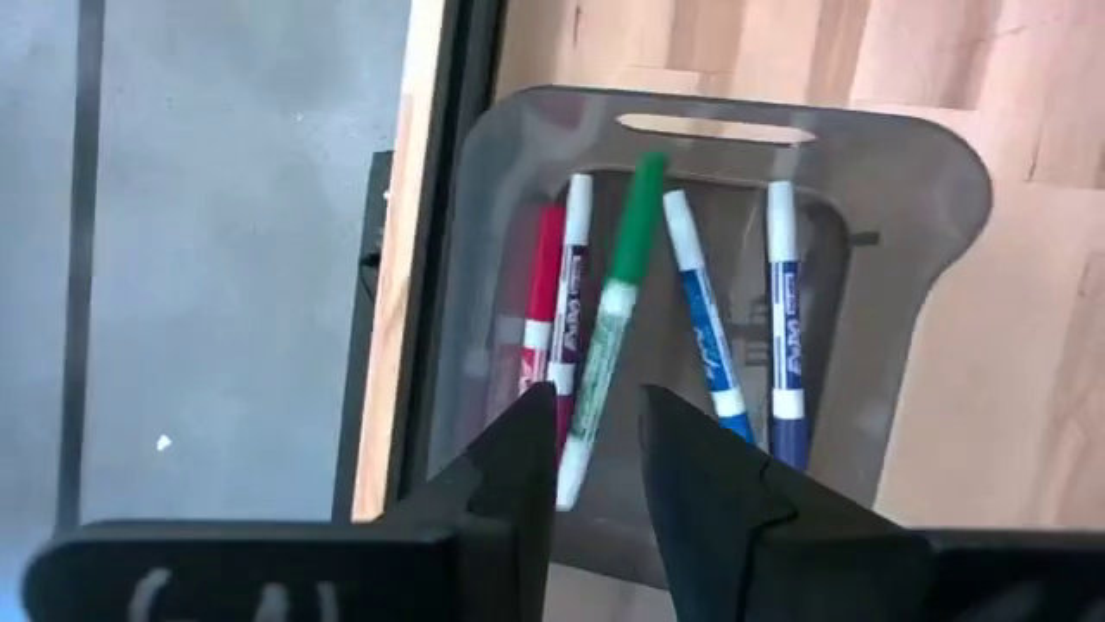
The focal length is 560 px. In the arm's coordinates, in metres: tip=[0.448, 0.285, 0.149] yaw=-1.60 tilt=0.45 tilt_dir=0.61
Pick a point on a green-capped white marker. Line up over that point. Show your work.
Green-capped white marker: pixel (608, 329)
Where the gripper would land: (665, 367)
Offset right in the picture ~ -0.021 m
Offset up in the picture ~ 0.015 m
Picture right, in the arm's axes = (cos(yaw), sin(yaw)) = (cos(-1.60), sin(-1.60)) = (-0.029, -1.000)
Picture up, in the arm's axes = (-sin(yaw), cos(yaw)) = (1.000, -0.029)
Move = offset right * picture right + offset up * picture up = -0.021 * (-0.029, -1.000) + 0.015 * (1.000, -0.029) = (0.016, 0.021) m
Target = tip + move = (0.448, 0.285) + (0.016, 0.021) = (0.464, 0.306) m
Distance to move = sqrt(0.016**2 + 0.021**2) = 0.026 m
Lined up to begin with (within 0.02 m)? 0.026 >= 0.02, so no
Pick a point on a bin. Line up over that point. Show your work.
Bin: pixel (898, 173)
Where the gripper would land: (665, 367)
Offset right in the picture ~ 0.084 m
Offset up in the picture ~ 0.071 m
Picture right, in the arm's axes = (cos(yaw), sin(yaw)) = (cos(-1.60), sin(-1.60)) = (-0.029, -1.000)
Picture up, in the arm's axes = (-sin(yaw), cos(yaw)) = (1.000, -0.029)
Move = offset right * picture right + offset up * picture up = 0.084 * (-0.029, -1.000) + 0.071 * (1.000, -0.029) = (0.069, -0.086) m
Target = tip + move = (0.448, 0.285) + (0.069, -0.086) = (0.517, 0.199) m
Distance to move = sqrt(0.069**2 + (-0.086)**2) = 0.110 m
Lined up to begin with (within 0.02 m)? 0.110 >= 0.02, so no
